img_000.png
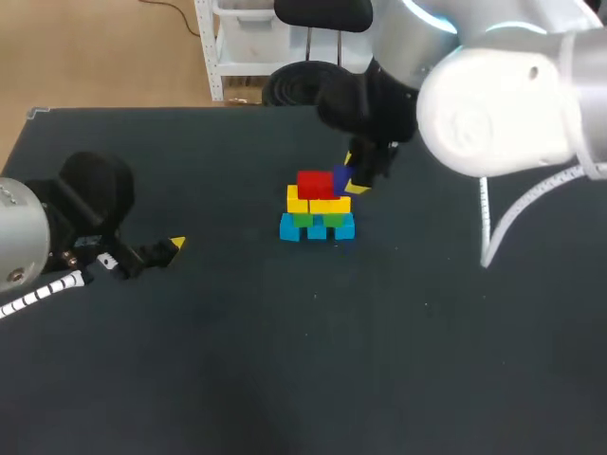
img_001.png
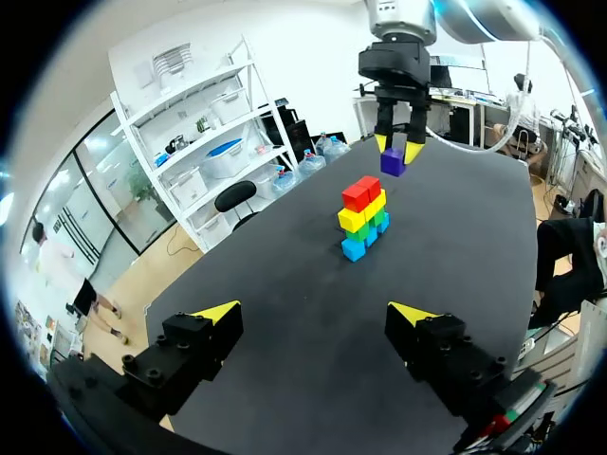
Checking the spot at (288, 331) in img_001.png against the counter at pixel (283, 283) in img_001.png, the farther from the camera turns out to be the counter at pixel (283, 283) in img_001.png.
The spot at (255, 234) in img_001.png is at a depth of 50.0 centimeters.
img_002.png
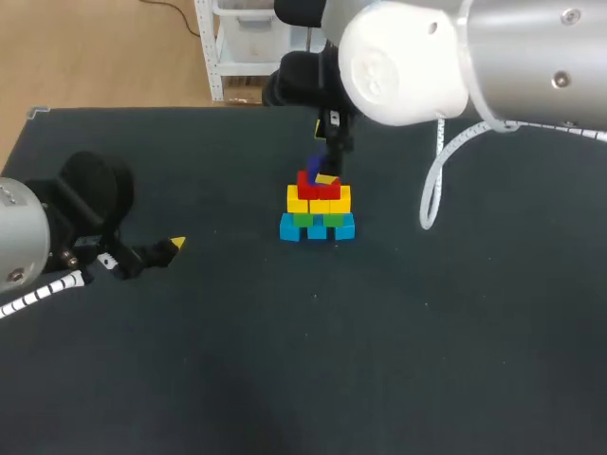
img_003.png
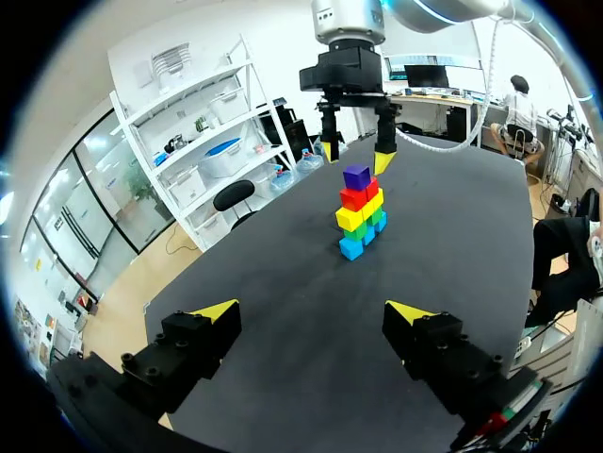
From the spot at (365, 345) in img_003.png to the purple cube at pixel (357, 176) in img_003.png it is 24.1 centimeters.
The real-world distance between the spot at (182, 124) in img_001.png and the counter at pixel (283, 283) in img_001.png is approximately 180.3 centimeters.
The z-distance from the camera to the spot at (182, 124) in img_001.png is 131.4 centimeters.
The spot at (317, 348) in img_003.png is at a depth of 25.0 centimeters.
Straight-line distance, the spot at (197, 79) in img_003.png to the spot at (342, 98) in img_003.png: 158.2 centimeters.
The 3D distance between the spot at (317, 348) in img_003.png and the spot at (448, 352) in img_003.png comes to 24.0 centimeters.
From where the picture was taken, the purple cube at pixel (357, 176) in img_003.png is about 27.8 centimeters away.
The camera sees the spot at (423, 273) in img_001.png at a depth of 28.8 centimeters.
